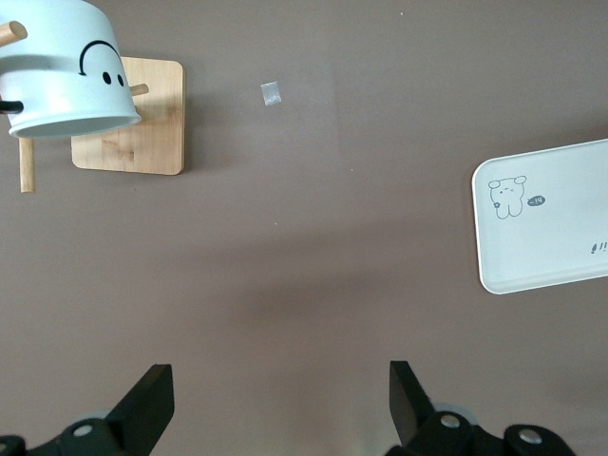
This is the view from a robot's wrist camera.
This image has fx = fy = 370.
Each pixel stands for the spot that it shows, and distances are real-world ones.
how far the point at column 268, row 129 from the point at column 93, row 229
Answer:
31.2 cm.
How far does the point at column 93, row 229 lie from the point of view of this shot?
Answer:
56.8 cm.
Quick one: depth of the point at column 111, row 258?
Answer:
57.7 cm.
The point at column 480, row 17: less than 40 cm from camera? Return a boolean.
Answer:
False
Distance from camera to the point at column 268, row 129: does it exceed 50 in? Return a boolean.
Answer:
False
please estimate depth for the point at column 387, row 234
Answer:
57.7 cm.
